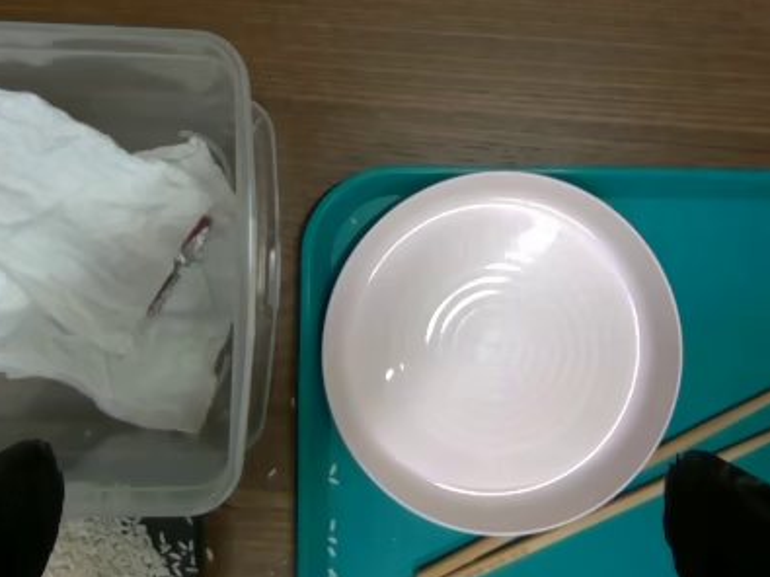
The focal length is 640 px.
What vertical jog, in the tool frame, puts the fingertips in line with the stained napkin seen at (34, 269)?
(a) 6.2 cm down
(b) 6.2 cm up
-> a
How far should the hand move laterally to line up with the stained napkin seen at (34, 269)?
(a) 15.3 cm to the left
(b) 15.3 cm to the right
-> a
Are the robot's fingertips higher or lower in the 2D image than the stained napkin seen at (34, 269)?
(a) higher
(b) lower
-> b
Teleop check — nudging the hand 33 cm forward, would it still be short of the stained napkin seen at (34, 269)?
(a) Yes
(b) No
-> b
